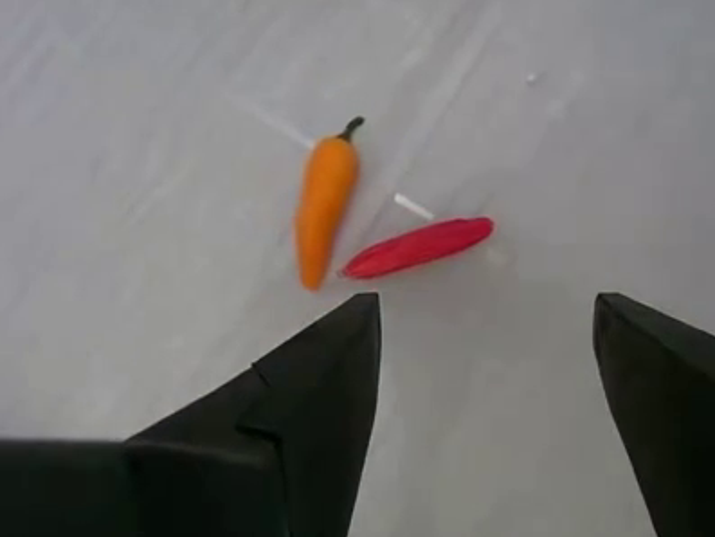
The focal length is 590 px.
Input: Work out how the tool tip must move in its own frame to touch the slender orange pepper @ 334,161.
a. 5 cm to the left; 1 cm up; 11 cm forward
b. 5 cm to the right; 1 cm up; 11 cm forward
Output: a. 5 cm to the left; 1 cm up; 11 cm forward
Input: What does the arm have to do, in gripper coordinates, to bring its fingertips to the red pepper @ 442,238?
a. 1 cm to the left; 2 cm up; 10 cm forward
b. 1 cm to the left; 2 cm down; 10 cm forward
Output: b. 1 cm to the left; 2 cm down; 10 cm forward
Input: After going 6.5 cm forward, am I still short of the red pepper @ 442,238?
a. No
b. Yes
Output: b. Yes
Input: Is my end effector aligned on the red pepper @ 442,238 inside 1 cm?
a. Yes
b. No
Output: b. No
